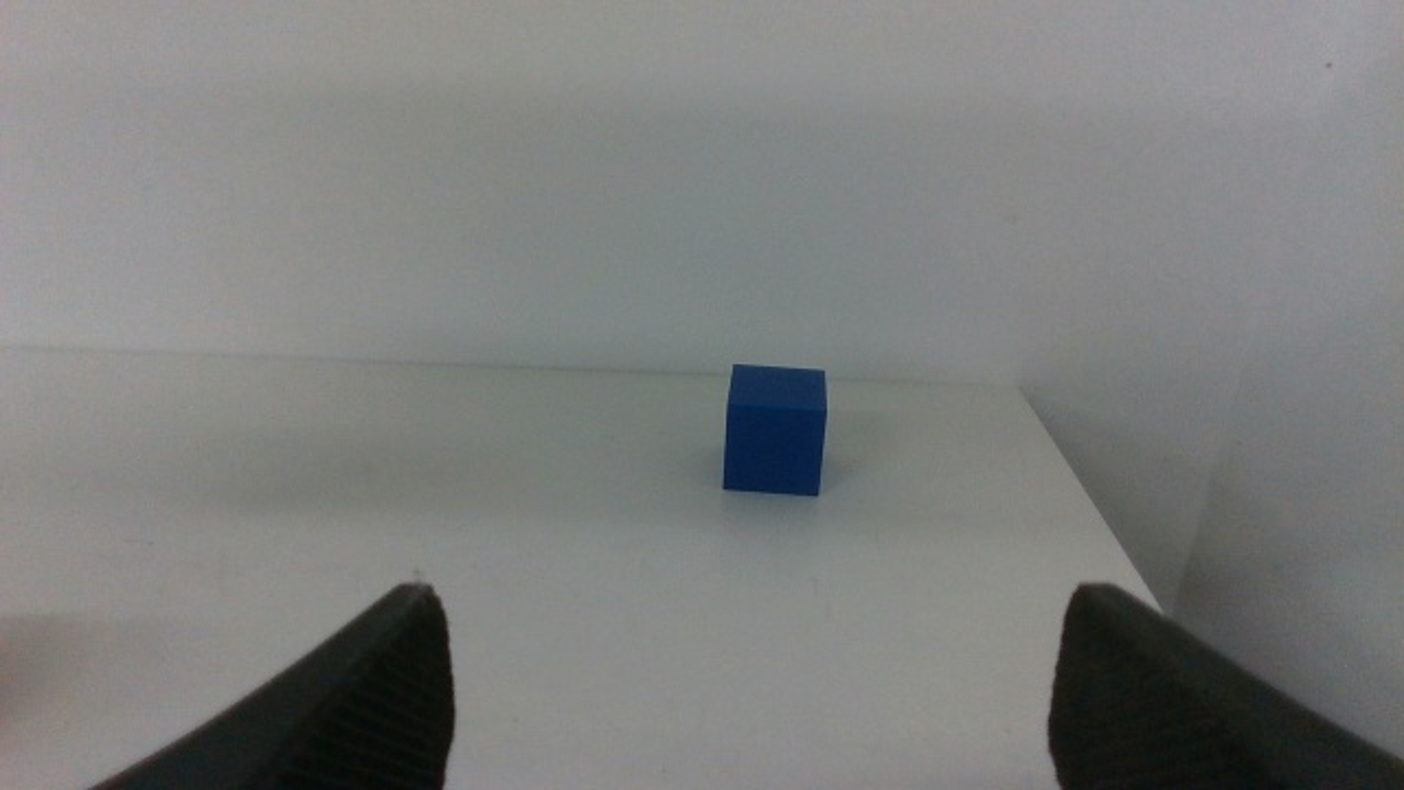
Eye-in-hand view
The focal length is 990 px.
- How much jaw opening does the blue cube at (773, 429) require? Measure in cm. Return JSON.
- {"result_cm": 4.9}
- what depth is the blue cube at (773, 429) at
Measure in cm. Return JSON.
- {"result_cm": 49.8}
